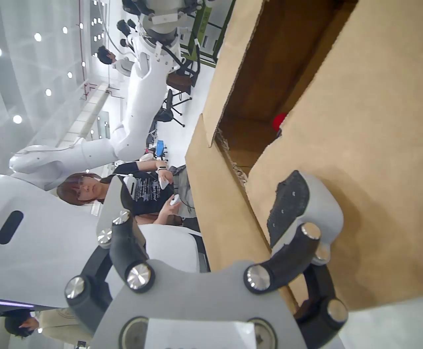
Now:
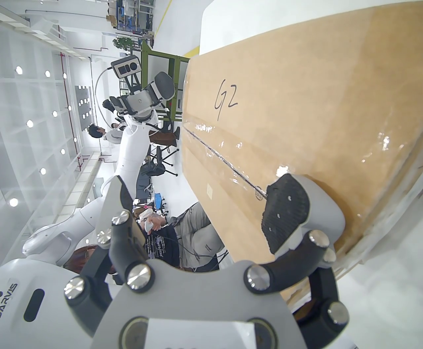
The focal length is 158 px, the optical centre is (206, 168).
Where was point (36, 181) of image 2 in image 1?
[41, 102]
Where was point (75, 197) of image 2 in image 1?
[79, 125]
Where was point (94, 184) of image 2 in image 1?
[99, 117]
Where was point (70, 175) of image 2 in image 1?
[76, 103]
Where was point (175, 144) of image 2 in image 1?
[189, 92]
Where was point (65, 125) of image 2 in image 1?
[74, 45]
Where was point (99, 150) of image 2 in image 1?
[108, 81]
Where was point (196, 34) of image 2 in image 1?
out of view
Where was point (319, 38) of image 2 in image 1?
out of view
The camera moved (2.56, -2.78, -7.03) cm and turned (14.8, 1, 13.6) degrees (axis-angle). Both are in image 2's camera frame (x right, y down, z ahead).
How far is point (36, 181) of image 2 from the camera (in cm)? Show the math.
Same point in image 1: (41, 102)
Lens distortion: too large to triangulate
Depth ≈ 405.4 cm
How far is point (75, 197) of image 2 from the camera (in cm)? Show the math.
Same point in image 1: (79, 125)
Lens distortion: too large to triangulate
Depth ≈ 507.8 cm
